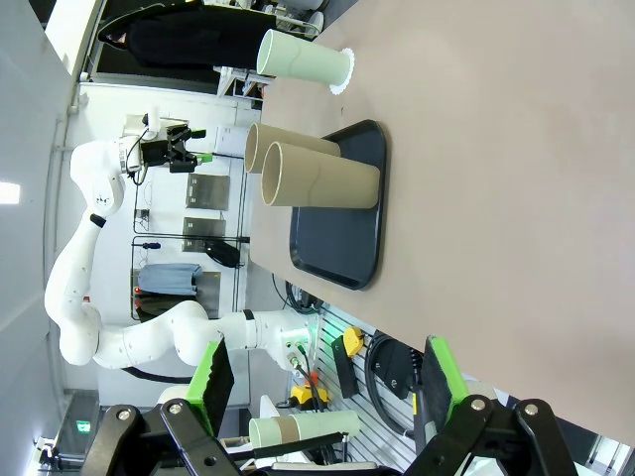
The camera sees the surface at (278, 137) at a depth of 565 mm.
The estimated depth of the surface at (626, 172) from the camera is 202 mm.
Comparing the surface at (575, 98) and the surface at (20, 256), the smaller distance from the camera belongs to the surface at (575, 98).
